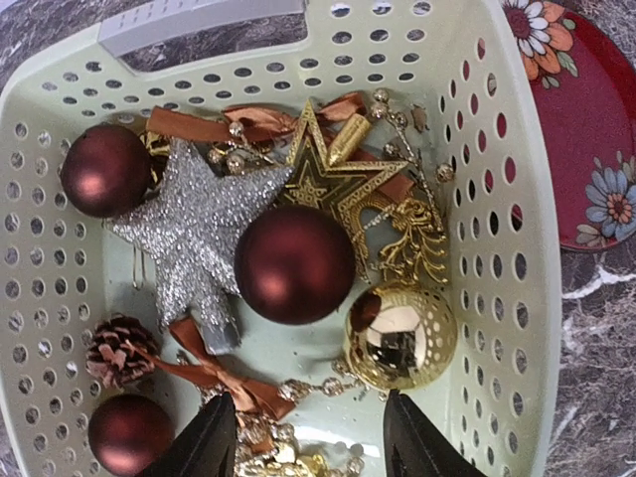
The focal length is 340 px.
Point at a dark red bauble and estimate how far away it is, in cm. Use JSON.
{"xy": [294, 260], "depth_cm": 12.1}
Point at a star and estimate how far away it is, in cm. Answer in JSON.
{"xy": [189, 228], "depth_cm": 15.4}
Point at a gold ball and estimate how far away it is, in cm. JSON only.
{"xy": [400, 342], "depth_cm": 12.2}
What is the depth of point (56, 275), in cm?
13.8
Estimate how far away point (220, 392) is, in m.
0.155
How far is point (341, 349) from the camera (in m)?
0.160
